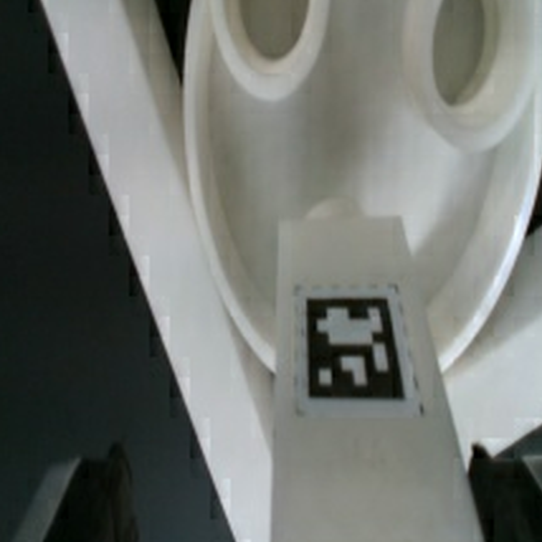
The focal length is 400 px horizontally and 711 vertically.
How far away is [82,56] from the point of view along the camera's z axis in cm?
11.8

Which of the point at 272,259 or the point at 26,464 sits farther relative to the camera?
the point at 26,464

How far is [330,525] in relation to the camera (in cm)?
7.2

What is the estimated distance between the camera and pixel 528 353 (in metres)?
0.123

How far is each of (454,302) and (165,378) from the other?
0.362ft

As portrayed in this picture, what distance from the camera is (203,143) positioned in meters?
0.131

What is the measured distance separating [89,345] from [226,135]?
7.7 centimetres

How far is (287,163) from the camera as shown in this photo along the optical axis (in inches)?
5.54

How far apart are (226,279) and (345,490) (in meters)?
0.065

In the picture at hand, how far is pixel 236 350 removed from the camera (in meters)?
0.131

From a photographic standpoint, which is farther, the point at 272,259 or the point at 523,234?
the point at 272,259

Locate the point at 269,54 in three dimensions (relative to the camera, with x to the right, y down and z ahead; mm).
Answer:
(0, -41, 133)

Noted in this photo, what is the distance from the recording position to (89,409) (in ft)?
0.557

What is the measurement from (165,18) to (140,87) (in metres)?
0.028

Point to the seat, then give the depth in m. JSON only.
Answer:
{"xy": [317, 94], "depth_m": 0.135}

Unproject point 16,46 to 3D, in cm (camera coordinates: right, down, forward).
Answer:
(-9.2, -4.6, 14.6)

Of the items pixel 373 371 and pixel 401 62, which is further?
pixel 401 62

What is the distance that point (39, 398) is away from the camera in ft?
0.560
